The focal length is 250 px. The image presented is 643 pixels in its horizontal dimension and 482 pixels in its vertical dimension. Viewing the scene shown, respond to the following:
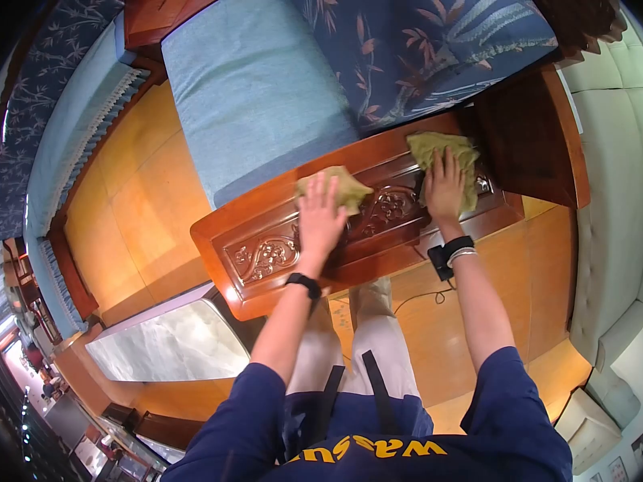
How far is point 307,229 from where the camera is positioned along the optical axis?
1.606 ft

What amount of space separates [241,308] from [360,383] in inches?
15.66

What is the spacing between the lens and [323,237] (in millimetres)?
480

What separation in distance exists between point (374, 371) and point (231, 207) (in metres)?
0.528

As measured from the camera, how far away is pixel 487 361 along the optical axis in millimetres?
230

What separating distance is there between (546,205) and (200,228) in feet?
5.472

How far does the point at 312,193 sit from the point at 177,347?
3.314 feet

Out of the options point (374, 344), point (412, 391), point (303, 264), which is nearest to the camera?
point (303, 264)

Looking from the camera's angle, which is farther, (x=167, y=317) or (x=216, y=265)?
(x=167, y=317)

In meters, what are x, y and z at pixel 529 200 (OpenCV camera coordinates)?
(1.143, -0.237, 0.998)

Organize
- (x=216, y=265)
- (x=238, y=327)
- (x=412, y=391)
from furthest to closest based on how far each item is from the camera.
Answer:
(x=238, y=327), (x=216, y=265), (x=412, y=391)

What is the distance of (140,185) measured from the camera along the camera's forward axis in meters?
1.212

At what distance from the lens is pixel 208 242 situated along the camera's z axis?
0.583 metres

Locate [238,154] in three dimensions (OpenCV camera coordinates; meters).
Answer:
(-0.247, -0.254, 0.671)

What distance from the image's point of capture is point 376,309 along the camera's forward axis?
2.733ft

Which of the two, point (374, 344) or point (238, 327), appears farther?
point (238, 327)

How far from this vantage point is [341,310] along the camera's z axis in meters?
1.298

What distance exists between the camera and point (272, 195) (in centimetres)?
53.2

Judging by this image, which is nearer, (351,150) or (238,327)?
(351,150)

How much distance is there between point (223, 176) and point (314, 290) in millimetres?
480

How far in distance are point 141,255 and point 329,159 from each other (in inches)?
61.66

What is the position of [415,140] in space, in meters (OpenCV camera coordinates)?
(0.184, -0.201, 0.440)

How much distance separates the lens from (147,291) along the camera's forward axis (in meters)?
1.465
